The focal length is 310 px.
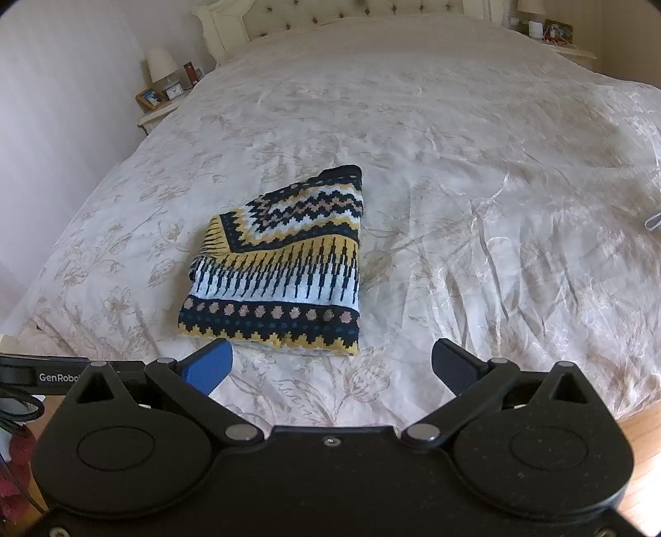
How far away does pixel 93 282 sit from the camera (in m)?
0.43

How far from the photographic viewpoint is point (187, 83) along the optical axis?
1460 mm

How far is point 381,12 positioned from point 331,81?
0.98m

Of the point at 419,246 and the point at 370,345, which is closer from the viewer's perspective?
the point at 370,345

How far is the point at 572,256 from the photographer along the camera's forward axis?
0.935 feet

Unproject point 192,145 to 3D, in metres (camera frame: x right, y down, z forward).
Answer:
(-0.384, -0.346, 0.708)

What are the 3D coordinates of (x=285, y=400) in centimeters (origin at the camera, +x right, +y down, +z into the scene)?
(-5.1, 13.0, 29.4)

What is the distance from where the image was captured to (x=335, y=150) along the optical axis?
531 mm

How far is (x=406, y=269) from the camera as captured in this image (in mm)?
335

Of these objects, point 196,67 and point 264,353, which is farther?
point 196,67

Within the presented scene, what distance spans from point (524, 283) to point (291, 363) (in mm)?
269

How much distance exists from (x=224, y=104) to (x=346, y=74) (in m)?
0.42

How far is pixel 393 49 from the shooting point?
92.8cm

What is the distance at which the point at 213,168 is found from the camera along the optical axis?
1.940ft

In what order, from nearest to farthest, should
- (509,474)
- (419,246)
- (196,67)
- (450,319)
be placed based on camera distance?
(509,474) → (450,319) → (419,246) → (196,67)

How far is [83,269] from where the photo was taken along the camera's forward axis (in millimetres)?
454

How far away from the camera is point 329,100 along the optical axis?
2.280ft

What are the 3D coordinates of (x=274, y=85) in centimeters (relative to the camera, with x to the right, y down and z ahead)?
(-20.6, -63.7, 88.2)

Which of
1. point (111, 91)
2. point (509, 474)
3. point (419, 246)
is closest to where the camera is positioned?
point (509, 474)

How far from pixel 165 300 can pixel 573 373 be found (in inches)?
17.39

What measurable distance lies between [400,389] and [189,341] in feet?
0.82

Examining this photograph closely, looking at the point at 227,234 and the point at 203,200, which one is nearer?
the point at 227,234

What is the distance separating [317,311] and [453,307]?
13.9 centimetres
